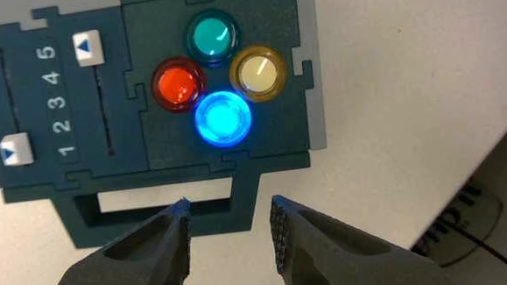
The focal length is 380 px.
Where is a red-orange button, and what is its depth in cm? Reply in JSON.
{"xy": [178, 84], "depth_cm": 22.1}
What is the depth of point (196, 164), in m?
0.239
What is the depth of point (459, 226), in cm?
56.8
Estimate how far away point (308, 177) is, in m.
0.327
